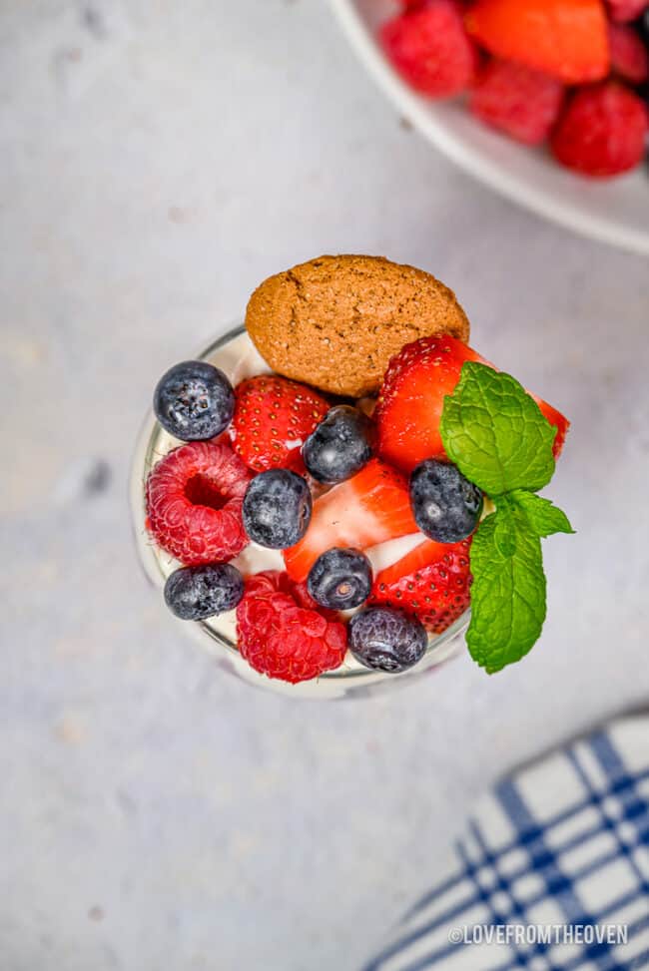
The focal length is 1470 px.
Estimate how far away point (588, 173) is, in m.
0.35
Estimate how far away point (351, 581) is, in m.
0.26
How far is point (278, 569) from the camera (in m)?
0.28
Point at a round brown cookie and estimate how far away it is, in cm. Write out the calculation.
Location: (347, 319)
Edge pixels: (248, 331), (459, 305)
Apparent span = √((459 - 248)² + (331 - 305)²) = 213 px
Real span ≈ 3.9 cm
Distance from the camera = focal length × real span / apparent span = 1470 × 3.9 / 213 = 26.9 cm
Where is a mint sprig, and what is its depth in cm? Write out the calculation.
Location: (518, 520)
Edge pixels: (488, 367), (515, 661)
Apparent span = √((515 - 488)² + (661 - 367)²) = 295 px
Real span ≈ 5.2 cm
Distance from the camera = focal length × real span / apparent span = 1470 × 5.2 / 295 = 25.9 cm
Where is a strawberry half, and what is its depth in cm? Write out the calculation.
Location: (426, 400)
Edge pixels: (376, 408), (554, 408)
Apparent span = 554 - 376 = 178 px
Real span ≈ 3.2 cm
Distance from the camera = focal length × real span / apparent span = 1470 × 3.2 / 178 = 26.4 cm
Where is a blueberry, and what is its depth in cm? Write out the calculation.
Location: (444, 501)
Edge pixels: (423, 461), (462, 539)
Apparent span = √((462 - 423)² + (539 - 461)²) = 87 px
Real span ≈ 1.5 cm
Distance from the camera = focal length × real span / apparent span = 1470 × 1.5 / 87 = 25.3 cm
